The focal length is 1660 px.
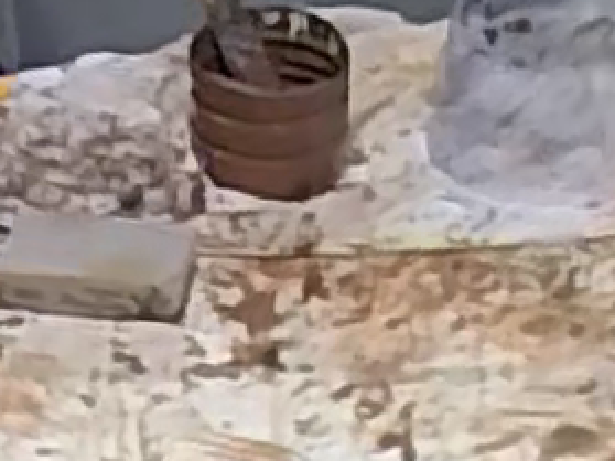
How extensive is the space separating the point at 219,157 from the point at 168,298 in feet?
0.238

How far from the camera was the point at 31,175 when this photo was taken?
0.702 metres

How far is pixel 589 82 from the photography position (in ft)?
2.315

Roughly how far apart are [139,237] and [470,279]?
0.127 m

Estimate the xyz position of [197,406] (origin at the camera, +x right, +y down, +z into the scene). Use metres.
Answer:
(-0.039, 0.062, 0.591)

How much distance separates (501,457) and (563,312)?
0.075m

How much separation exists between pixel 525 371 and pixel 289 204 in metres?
0.125

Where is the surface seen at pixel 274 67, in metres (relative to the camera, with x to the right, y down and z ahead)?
(-0.014, -0.067, 0.681)

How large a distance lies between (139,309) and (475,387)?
12.6cm

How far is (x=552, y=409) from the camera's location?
584 millimetres

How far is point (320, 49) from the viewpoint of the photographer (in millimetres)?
683

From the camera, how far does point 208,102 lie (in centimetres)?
64.8

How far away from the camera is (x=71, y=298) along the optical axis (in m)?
0.623

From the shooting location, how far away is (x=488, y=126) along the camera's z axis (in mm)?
706

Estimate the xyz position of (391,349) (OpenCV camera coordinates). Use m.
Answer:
(0.030, 0.043, 0.606)

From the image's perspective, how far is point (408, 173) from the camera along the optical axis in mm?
687

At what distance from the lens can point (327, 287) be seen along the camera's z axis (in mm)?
633
